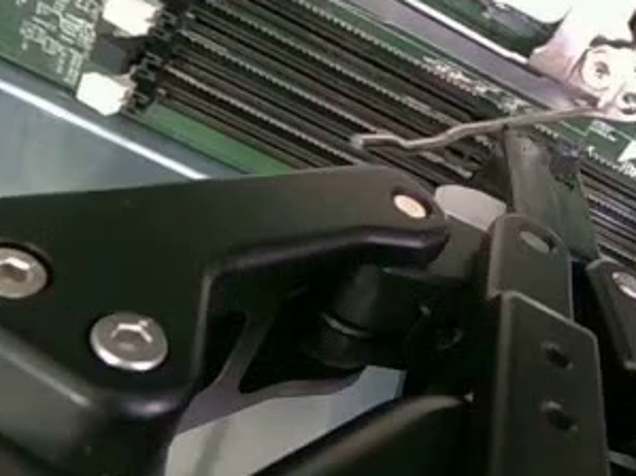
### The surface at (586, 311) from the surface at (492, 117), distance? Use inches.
3.5 in

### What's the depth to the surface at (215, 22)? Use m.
0.192 m

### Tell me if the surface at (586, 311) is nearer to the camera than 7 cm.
no

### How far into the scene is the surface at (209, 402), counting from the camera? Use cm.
9.7 cm

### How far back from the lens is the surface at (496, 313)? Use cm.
9.4 cm

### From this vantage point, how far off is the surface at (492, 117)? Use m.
0.194 m

